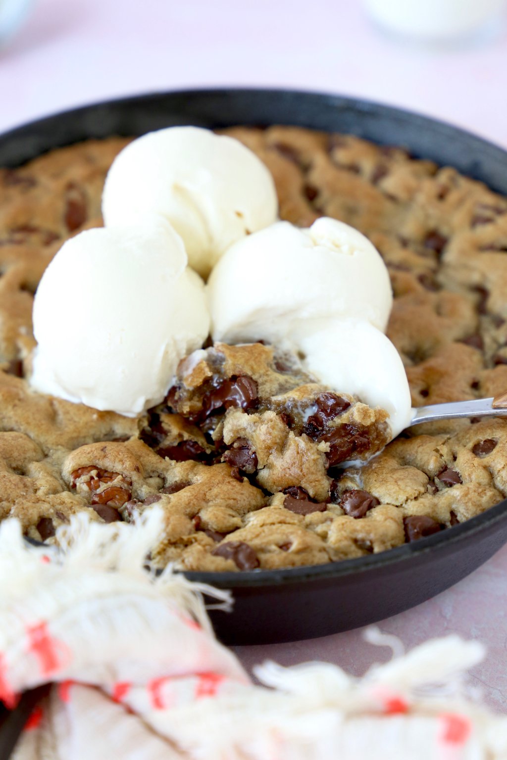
1. Depth estimate for the scoop of vanilla ice cream at <315, 308>, please. Give it in millimeters. Format: JSON
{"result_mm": 334}
2. From the camera's point of view, which is nearer: the chocolate chip at <231, 394> or the spot at pixel <31, 274>? Format: JSON
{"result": "chocolate chip at <231, 394>"}
3. I want to know how far the spot at pixel <305, 336> is from the camera. Give it in millimeters. Format: JSON
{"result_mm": 341}
